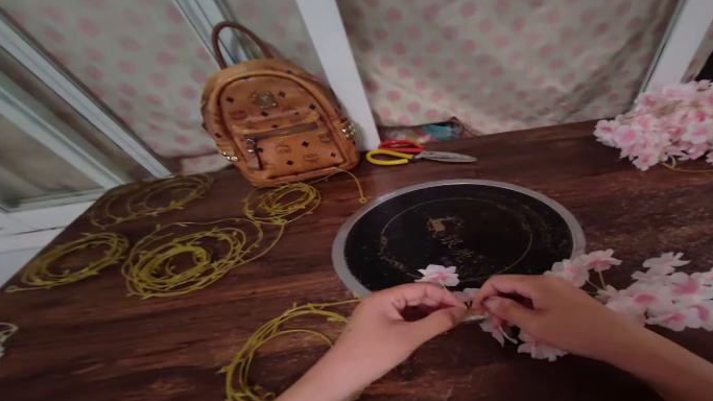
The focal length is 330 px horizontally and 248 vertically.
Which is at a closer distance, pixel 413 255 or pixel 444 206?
pixel 413 255

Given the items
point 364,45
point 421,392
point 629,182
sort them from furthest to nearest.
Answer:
point 364,45 → point 629,182 → point 421,392

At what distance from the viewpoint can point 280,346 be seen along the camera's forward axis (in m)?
0.319

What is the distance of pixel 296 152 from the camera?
570 mm

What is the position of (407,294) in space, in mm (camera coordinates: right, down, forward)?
(41, 105, 262)

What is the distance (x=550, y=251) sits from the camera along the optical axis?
0.335 meters

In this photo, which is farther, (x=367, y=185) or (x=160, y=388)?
(x=367, y=185)

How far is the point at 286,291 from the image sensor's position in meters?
0.387

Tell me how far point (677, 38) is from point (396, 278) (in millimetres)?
745

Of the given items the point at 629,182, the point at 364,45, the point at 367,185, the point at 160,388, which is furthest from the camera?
the point at 364,45

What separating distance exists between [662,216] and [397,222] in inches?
13.56

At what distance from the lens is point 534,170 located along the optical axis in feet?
1.629

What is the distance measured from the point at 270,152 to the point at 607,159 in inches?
20.89

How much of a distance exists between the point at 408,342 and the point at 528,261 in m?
0.198

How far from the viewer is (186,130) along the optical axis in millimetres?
794

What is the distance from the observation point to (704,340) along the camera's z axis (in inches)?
7.57

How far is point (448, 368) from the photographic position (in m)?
0.245

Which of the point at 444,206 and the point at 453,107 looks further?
the point at 453,107

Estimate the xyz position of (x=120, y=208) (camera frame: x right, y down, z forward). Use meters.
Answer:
(-0.384, 0.031, 0.676)

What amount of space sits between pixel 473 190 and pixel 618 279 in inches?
10.28

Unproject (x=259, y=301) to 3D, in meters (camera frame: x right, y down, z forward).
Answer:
(-0.108, 0.152, 0.383)

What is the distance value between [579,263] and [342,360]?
25.3 cm

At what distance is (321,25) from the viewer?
56.3cm
